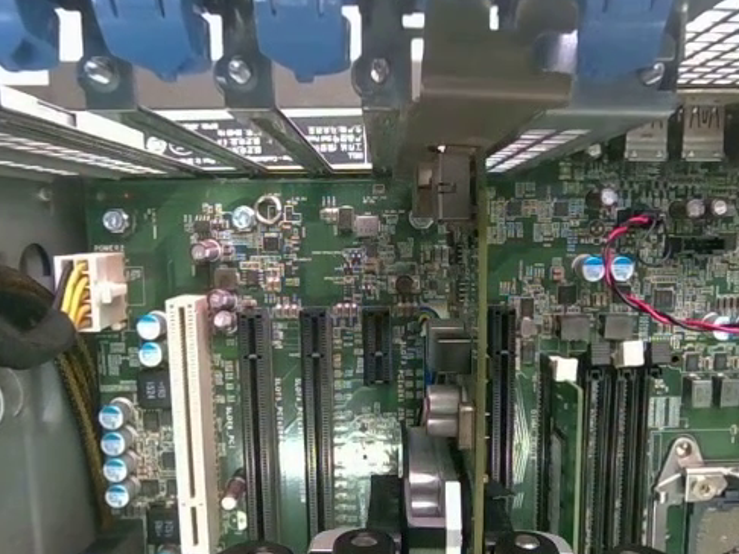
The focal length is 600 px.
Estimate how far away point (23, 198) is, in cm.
17.4
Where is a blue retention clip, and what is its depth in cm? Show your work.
Location: (133, 11)
Opposite edges: (99, 23), (195, 3)
Size in pixels = √((195 − 99)² + (23 − 3)²) = 98 px
Real size ≈ 1.2 cm
Distance = focal length × real size ÷ size in pixels = 600 × 1.2 ÷ 98 = 7.3 cm
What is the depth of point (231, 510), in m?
0.206
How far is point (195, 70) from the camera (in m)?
0.084
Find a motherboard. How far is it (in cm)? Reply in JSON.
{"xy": [332, 238], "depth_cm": 19.9}
